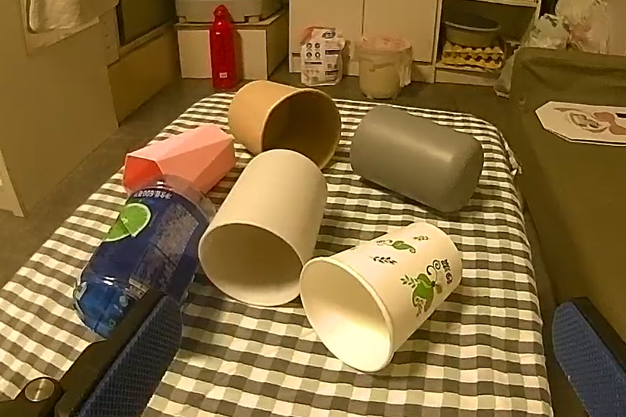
Which direction, right or left, would a robot push the pink faceted cup at [181, 155] to get it to the grey cup at [417, 155]? Answer: Right.
To get to the pink faceted cup at [181, 155], which way along the depth axis does the blue cut bottle move, closer to the camera or farther from it? Answer: Farther.
Keeping the blue cut bottle where it is, which way must the paper bag at [602, 122] be moved to reach it, right or left? Answer: Left.
quick one: in the image, would the blue cut bottle go down or up to get to the pink faceted cup at [181, 155]? Answer: Up.
With an aperture of 1 inch, is the gripper too narrow for the grey cup at [417, 155]? Yes or no? Answer: Yes.
